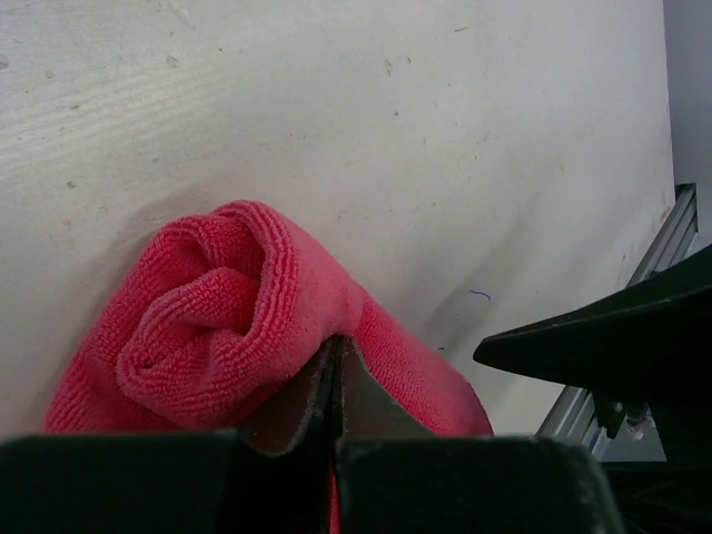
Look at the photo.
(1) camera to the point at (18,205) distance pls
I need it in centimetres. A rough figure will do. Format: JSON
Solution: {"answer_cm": 11}
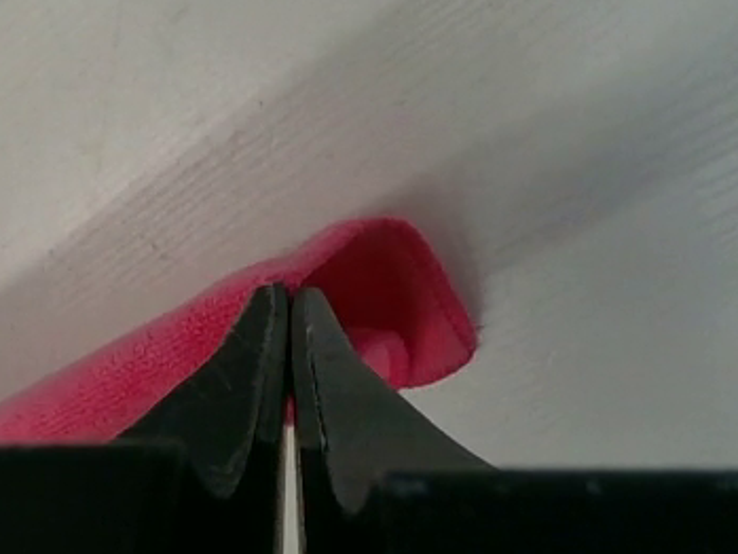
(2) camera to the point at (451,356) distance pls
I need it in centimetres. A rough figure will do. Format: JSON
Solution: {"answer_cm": 26}
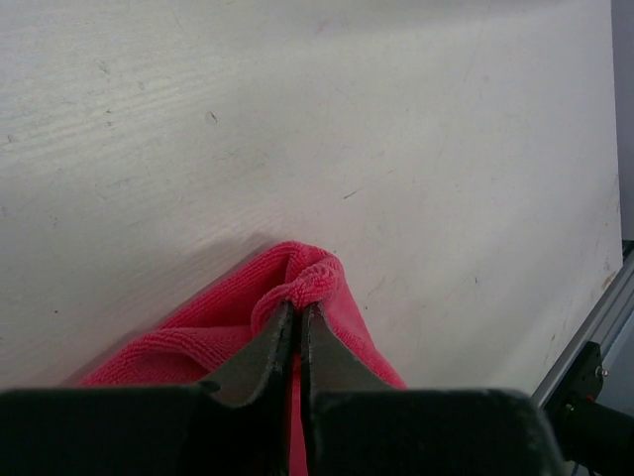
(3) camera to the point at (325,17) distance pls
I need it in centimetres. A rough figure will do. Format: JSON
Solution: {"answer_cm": 19}
